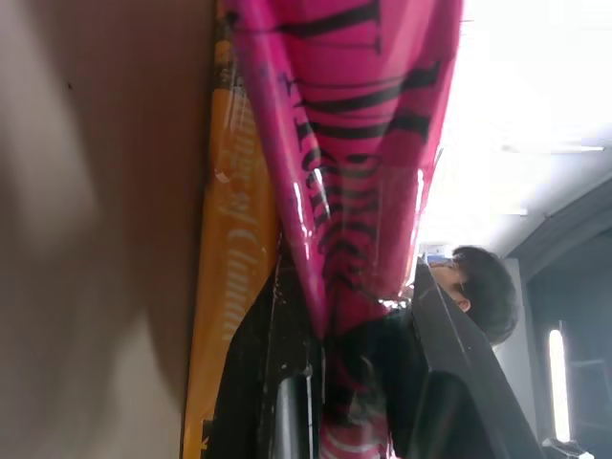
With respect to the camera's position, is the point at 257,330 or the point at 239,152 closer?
the point at 257,330

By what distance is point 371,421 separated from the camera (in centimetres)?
6.9

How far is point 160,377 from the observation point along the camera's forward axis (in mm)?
109

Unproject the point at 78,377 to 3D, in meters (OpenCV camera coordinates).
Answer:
(-0.050, 0.032, 0.081)

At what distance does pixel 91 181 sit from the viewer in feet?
0.278

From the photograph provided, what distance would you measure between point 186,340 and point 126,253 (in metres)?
0.042

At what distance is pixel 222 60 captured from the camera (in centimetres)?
11.4

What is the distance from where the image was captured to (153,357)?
106 millimetres

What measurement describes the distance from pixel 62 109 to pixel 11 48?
13 mm

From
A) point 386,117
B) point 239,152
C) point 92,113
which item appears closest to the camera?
point 386,117

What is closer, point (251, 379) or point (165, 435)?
point (251, 379)

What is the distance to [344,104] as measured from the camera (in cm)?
5.6

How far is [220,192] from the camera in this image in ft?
0.357

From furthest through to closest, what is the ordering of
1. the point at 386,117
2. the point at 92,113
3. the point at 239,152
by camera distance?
the point at 239,152
the point at 92,113
the point at 386,117

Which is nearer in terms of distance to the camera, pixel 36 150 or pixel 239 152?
pixel 36 150

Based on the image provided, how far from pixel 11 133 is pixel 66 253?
25mm

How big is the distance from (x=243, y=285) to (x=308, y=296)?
0.153 feet

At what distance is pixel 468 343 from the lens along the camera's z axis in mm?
60

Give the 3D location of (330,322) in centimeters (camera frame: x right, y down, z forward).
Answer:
(0.4, 1.6, 6.7)

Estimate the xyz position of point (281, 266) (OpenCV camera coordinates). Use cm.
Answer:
(-0.5, 0.7, 7.4)

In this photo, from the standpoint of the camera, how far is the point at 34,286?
2.80 inches
